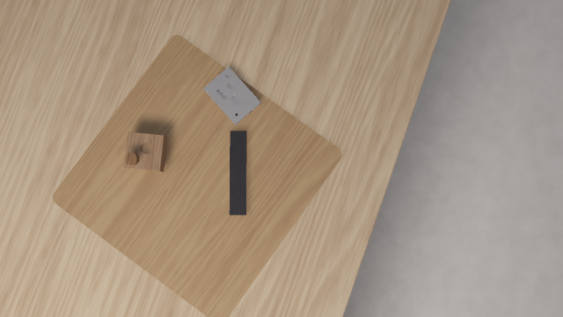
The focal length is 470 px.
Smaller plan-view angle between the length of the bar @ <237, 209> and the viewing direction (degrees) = 4
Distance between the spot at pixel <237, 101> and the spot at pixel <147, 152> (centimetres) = 20
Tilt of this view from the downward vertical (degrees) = 4
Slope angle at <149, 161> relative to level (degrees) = 0
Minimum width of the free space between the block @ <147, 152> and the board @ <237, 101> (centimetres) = 12
